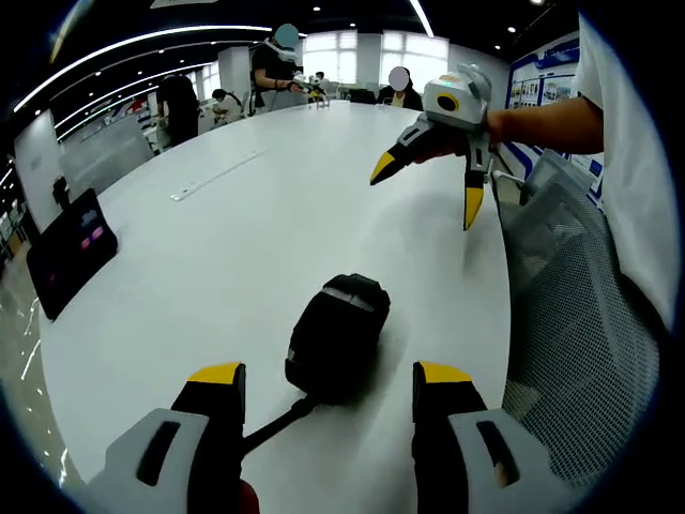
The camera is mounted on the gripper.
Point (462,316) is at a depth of 0.22 meters.
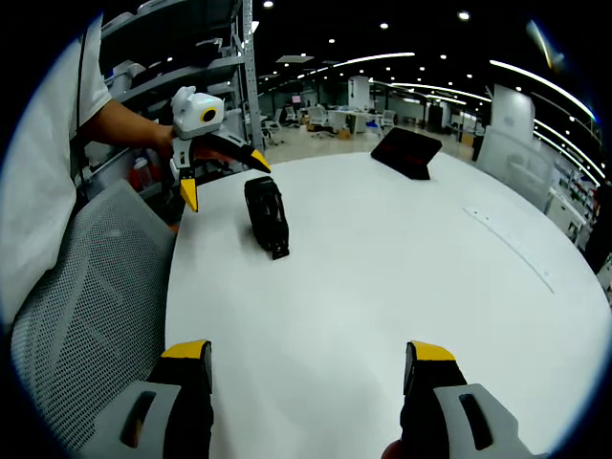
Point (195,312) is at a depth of 0.20 meters.
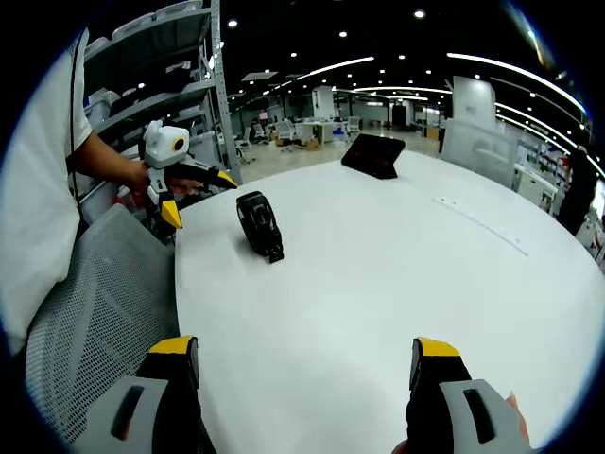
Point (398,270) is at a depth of 0.26 meters.
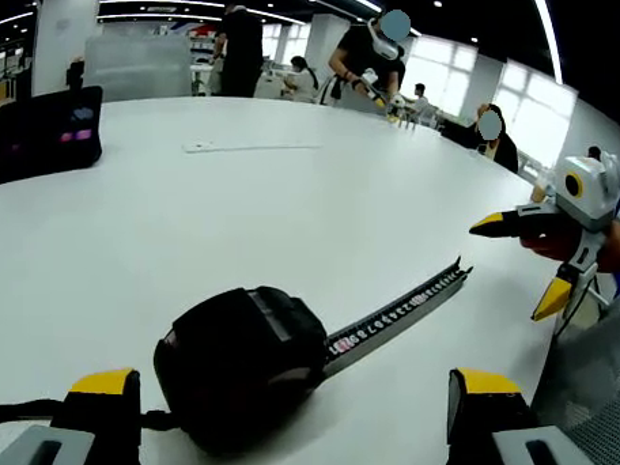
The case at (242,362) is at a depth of 0.10 meters.
